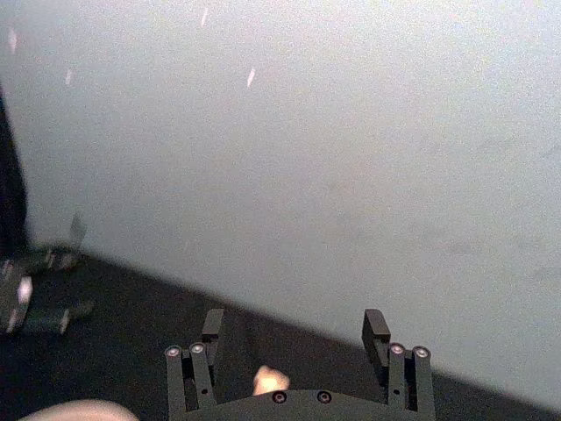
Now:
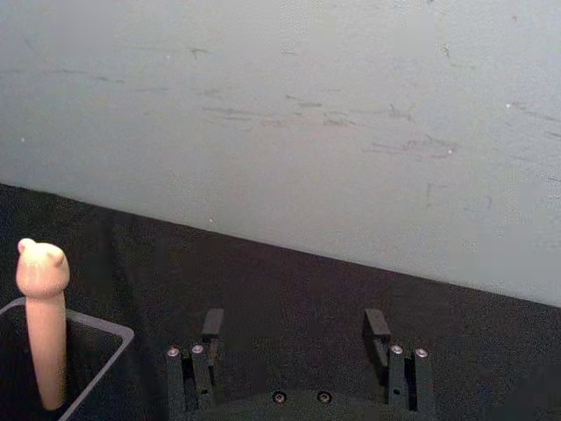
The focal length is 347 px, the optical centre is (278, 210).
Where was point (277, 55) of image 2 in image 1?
[404, 192]
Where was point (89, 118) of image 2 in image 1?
[240, 233]
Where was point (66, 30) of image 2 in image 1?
[233, 170]
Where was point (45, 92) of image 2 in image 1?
[209, 212]
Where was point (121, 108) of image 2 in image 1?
[266, 227]
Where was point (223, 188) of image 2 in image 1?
[349, 298]
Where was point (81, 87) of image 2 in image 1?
[237, 210]
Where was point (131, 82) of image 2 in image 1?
[277, 208]
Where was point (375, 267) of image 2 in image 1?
[510, 394]
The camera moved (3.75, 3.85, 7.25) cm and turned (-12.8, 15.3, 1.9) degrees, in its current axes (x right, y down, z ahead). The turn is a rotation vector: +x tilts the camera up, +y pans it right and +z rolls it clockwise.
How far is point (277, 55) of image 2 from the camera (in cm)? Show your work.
Same point in image 1: (404, 192)
Lens distortion: small
Corrected for the turn = (404, 192) rotated by (12.8, -15.3, -1.9) degrees = (307, 112)
Shift in y = 112 - 55 = 57 px
Pixels from centre = 112 - 210 = -98 px
Depth = (focal length * move down - pixels from centre * move ahead) / shift = (347 * 3.85 - (-98) * 7.25) / 57 = (1335.95 - (-710.5)) / 57 = 2046.45 / 57 = 35.9 cm
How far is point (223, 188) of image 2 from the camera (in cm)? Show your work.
Same point in image 1: (349, 298)
Lens distortion: small
Corrected for the turn = (349, 298) rotated by (12.8, -15.3, -1.9) degrees = (256, 217)
Shift in x = 256 - 223 = 33 px
Pixels from centre = 256 - 278 = -22 px
Depth = (focal length * move right - pixels from centre * move ahead) / shift = (347 * 3.75 - (-22) * 7.25) / 33 = (1301.25 - (-159.5)) / 33 = 1460.75 / 33 = 44.3 cm
